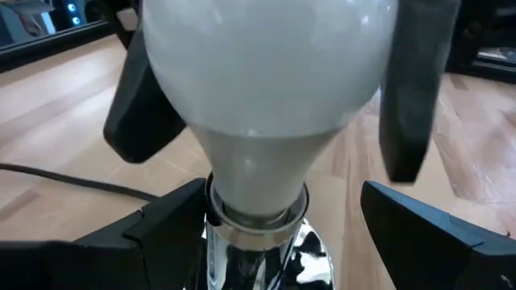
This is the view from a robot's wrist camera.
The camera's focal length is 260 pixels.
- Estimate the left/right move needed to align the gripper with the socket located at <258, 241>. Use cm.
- 1.1 cm to the left
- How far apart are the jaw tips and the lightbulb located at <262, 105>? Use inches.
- 2.6 in
